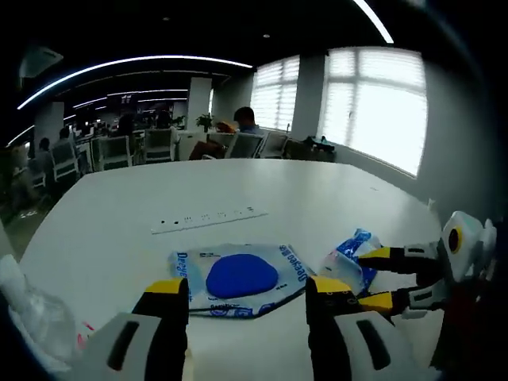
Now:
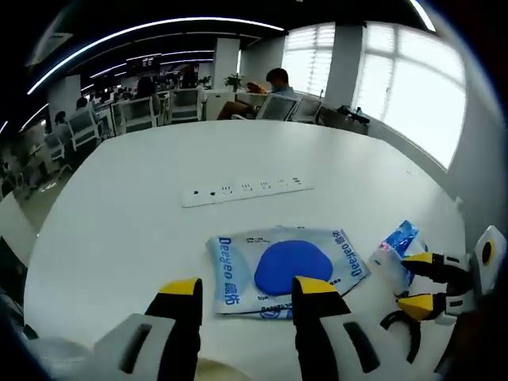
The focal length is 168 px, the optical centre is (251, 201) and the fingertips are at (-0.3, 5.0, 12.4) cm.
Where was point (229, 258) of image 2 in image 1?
[185, 268]
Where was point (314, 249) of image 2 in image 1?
[260, 261]
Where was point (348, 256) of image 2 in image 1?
[294, 265]
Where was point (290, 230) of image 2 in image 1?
[238, 247]
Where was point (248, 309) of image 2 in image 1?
[198, 307]
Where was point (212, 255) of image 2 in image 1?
[170, 266]
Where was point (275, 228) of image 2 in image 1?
[224, 245]
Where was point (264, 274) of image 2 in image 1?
[214, 280]
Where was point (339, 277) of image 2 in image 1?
[285, 282]
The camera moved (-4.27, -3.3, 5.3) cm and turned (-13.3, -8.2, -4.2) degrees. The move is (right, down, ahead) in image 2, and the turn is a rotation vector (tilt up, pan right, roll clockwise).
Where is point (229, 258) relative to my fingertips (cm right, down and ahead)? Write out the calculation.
Match in image 1: (185, 268)
Lens distortion: too large to triangulate
Depth: about 19.9 cm
Right of the camera: about -2.8 cm
Down from the camera: about 7.0 cm
Offset = (right, down, depth) - fingertips = (-2.8, 7.0, 19.9) - (-0.3, 5.0, 12.4) = (-2.5, 2.0, 7.5) cm
Between the fingers? no
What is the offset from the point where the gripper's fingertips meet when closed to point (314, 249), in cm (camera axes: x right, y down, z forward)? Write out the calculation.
Match in image 1: (260, 261)
Lens distortion: too large to triangulate
Depth: about 22.4 cm
Right of the camera: about 9.1 cm
Down from the camera: about 6.9 cm
Offset = (right, down, depth) - fingertips = (9.1, 6.9, 22.4) - (-0.3, 5.0, 12.4) = (9.4, 1.9, 10.0) cm
Between the fingers? no
